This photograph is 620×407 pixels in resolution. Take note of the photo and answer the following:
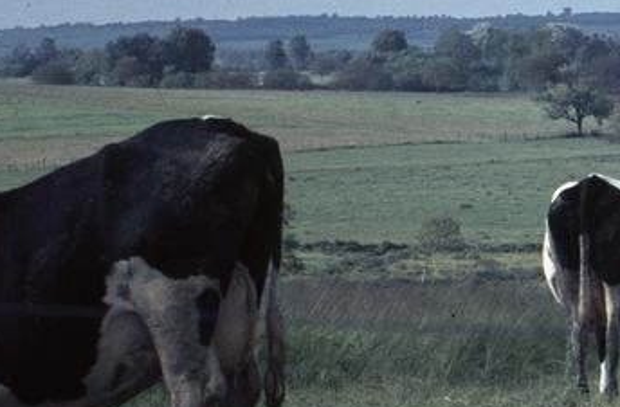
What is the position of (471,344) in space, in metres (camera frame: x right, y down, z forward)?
(1.40, 1.23, 16.48)

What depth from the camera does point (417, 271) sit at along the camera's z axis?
25.9 metres

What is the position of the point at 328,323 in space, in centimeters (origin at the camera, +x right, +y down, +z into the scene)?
(17, 106, 1676)

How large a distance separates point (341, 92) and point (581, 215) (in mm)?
15346

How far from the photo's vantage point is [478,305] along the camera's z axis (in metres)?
19.9

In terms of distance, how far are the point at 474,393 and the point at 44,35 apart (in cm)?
1592

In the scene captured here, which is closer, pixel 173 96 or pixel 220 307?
pixel 220 307

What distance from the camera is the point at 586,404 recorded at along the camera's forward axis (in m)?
14.2

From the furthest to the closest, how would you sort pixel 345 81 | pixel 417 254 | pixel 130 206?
1. pixel 345 81
2. pixel 417 254
3. pixel 130 206

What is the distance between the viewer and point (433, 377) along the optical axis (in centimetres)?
1515

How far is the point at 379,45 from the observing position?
113ft

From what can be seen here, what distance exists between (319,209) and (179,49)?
375cm

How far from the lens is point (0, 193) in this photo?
32.7 feet

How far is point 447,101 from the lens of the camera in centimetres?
3324

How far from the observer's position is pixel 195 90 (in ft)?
96.7

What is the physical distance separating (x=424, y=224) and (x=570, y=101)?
612 centimetres

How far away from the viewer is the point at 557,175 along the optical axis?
30.5 m

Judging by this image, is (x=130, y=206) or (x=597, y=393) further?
(x=597, y=393)

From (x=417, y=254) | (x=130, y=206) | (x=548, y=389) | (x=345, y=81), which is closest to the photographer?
(x=130, y=206)

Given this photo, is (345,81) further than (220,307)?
Yes

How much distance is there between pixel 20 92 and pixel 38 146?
3582mm

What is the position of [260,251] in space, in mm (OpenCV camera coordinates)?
(-257, 247, 9856)

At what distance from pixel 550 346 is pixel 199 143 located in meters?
8.58
